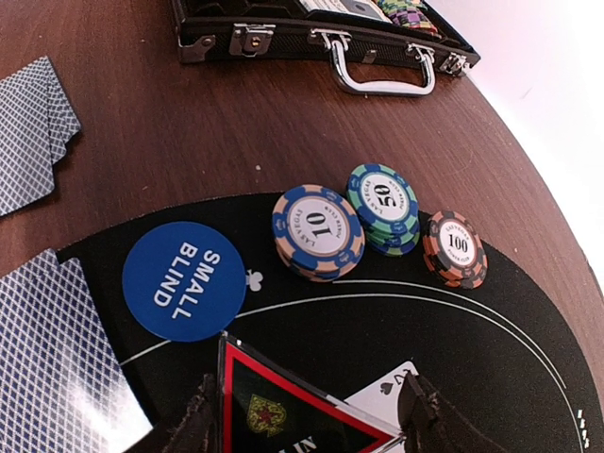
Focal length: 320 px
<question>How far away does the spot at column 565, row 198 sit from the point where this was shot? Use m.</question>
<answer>Maybe 0.267 m.</answer>
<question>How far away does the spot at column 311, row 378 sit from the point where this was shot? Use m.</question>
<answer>Maybe 0.117 m.</answer>
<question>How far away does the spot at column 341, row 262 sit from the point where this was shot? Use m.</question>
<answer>Maybe 0.130 m.</answer>
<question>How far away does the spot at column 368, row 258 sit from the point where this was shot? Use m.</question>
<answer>Maybe 0.151 m.</answer>
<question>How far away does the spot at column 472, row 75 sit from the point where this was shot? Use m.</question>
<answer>Maybe 0.327 m.</answer>
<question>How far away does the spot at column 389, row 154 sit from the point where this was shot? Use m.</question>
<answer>Maybe 0.194 m.</answer>
